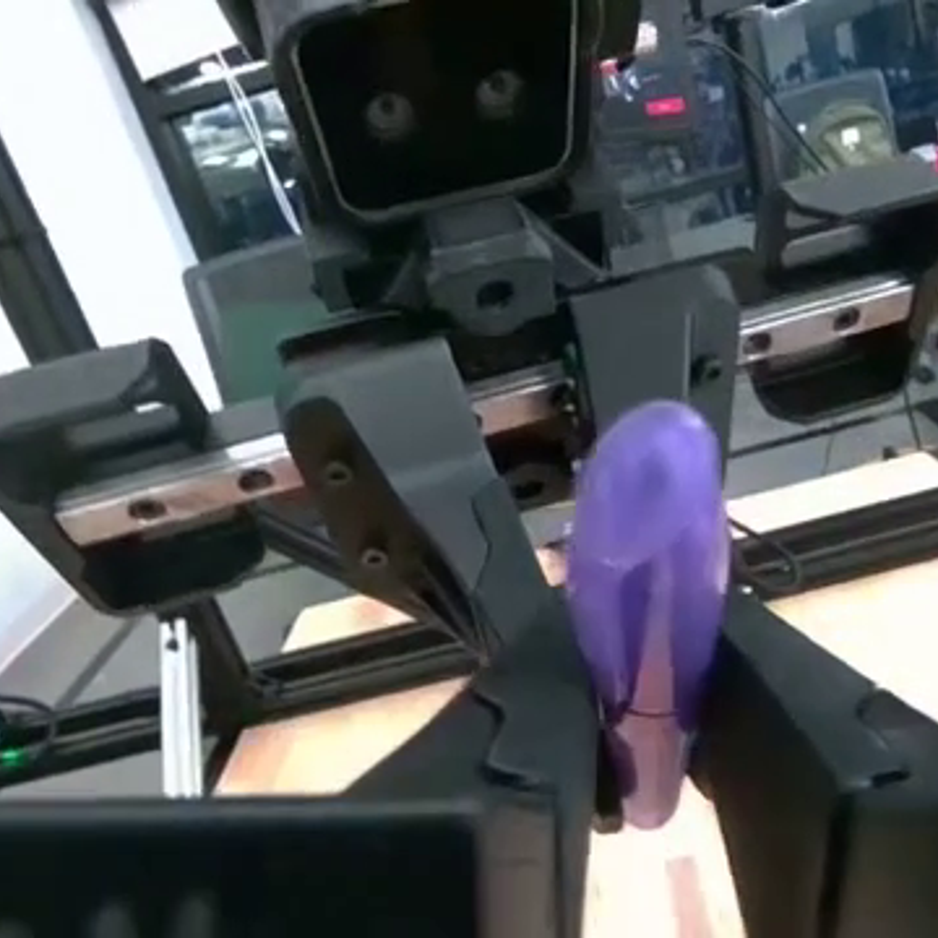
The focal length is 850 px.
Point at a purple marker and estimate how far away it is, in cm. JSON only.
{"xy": [650, 530], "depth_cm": 7.7}
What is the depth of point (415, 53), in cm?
13.3
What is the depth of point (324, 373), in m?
0.14
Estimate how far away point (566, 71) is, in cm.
14.1
